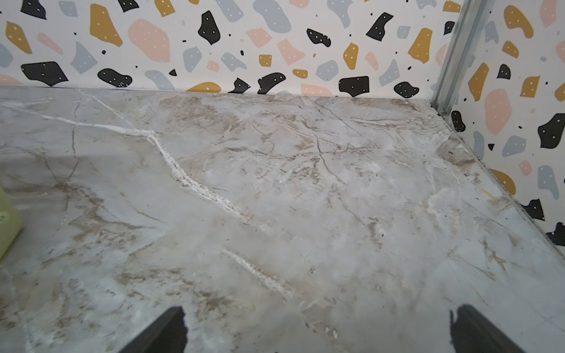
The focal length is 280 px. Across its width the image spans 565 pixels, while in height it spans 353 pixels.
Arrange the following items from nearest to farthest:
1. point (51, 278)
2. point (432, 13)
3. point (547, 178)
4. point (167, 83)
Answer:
point (51, 278)
point (547, 178)
point (432, 13)
point (167, 83)

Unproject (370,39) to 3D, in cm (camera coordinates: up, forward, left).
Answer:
(20.9, 42.3, -14.4)

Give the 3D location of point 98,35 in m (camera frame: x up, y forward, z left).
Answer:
(0.198, 0.444, 0.269)

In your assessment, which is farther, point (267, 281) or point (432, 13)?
point (432, 13)

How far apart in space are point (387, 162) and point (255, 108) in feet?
0.670

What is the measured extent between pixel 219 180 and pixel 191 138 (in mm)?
85

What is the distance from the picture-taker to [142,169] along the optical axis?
0.313 metres

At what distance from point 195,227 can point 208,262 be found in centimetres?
3.8

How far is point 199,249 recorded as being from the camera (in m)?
0.239

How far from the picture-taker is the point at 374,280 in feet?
0.693

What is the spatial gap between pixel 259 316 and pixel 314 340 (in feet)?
0.131

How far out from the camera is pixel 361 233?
0.801ft

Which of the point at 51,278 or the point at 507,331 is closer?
the point at 507,331

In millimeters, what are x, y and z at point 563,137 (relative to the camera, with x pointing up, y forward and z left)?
(41, 266, -315)

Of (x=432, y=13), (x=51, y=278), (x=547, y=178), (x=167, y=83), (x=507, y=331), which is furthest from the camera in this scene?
(x=167, y=83)

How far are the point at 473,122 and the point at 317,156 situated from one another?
0.283 metres

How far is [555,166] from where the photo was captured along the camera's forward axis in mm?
276

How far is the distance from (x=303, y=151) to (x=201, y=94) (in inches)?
7.93

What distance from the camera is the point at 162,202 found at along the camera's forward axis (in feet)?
0.912

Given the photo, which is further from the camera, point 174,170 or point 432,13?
point 432,13

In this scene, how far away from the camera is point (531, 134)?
0.996ft

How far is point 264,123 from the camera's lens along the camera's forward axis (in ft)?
1.245

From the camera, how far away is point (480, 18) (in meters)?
0.371
